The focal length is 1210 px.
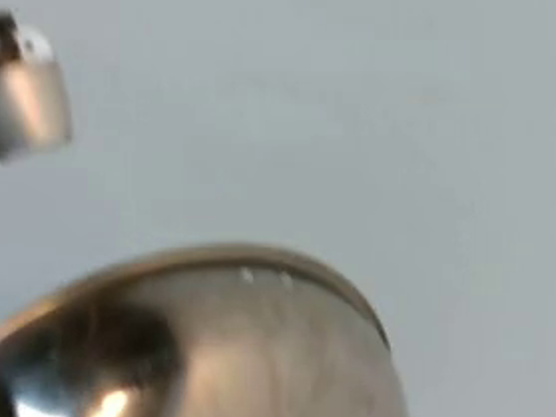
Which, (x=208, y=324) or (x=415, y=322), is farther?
(x=415, y=322)

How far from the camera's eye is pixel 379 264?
547 mm

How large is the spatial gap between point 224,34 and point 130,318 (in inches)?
9.88

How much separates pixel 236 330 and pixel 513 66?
189 mm

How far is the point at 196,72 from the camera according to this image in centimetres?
60.0

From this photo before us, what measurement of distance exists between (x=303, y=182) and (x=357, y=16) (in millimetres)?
82

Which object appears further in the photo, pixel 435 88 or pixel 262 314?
pixel 435 88

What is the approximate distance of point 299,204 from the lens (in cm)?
57.1

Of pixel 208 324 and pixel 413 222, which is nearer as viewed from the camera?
pixel 208 324

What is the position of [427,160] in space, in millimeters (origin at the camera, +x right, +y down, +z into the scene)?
(65, -21, 525)

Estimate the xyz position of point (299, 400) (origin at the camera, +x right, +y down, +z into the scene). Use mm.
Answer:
(7, 61, 386)

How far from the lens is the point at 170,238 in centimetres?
62.2

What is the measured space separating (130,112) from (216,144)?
0.058m

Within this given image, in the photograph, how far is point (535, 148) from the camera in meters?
0.492

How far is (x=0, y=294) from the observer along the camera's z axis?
27.77 inches

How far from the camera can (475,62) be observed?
50.5 centimetres

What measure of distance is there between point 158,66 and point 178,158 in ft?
0.154

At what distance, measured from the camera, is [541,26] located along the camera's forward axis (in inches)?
19.13

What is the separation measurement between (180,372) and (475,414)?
0.202 meters

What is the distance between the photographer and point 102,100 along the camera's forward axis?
638mm

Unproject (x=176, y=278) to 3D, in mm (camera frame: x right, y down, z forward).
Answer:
(-31, 21, 371)
